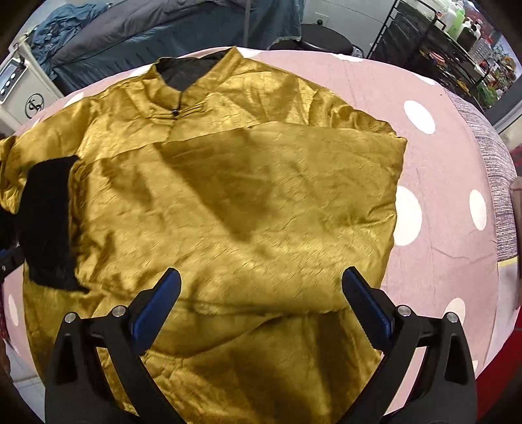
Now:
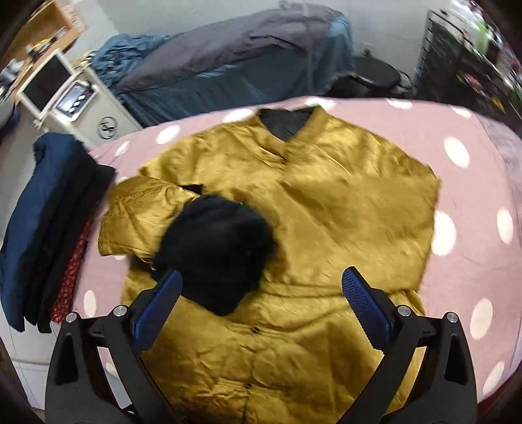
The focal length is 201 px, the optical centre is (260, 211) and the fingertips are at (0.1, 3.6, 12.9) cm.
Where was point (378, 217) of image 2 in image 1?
[307, 192]
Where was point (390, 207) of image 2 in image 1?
[328, 177]
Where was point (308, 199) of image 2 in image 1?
[191, 167]
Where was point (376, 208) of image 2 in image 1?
[302, 176]
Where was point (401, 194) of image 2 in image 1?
[345, 156]
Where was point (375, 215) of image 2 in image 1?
[301, 188]
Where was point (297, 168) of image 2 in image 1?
[189, 123]
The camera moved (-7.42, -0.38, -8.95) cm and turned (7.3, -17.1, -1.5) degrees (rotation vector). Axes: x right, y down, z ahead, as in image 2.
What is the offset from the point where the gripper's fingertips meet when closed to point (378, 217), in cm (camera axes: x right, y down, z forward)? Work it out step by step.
Same point in image 1: (307, 192)
Lens distortion: too large to triangulate
Depth by eye ≈ 23.0 cm
Right of the camera ≈ 15.6 cm
Down from the camera ≈ 0.8 cm
Offset = (right, down, depth) − fingertips = (15.6, 0.8, 23.0) − (0.1, 3.6, 12.9) = (15.5, -2.8, 10.1) cm
Would the fingertips close on that exact spot? no
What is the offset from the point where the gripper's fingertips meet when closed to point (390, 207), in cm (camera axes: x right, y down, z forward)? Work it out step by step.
Same point in image 1: (328, 177)
Lens distortion: too large to triangulate
Depth by eye ≈ 22.2 cm
Right of the camera ≈ 17.0 cm
Down from the camera ≈ -0.5 cm
Offset = (right, down, depth) − fingertips = (17.0, -0.5, 22.2) − (0.1, 3.6, 12.9) = (16.9, -4.1, 9.3) cm
Would the fingertips close on that exact spot? no
